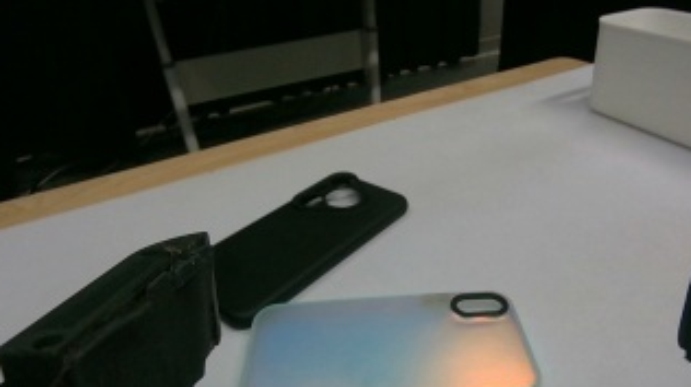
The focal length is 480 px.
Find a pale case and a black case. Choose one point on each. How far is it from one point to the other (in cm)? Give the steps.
Pale case: at (388, 357), depth ≈ 24.4 cm
Black case: at (305, 241), depth ≈ 32.4 cm
Offset in the image plane ≈ 8.4 cm
Depth offset = 32.4 − 24.4 = 8.0 cm
Distance = √(offset in the image plane² + depth offset²) = √(8.4² + 8.0²) = 11.6 cm
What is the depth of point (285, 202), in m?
0.384
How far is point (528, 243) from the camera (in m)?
0.332
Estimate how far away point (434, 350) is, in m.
0.248
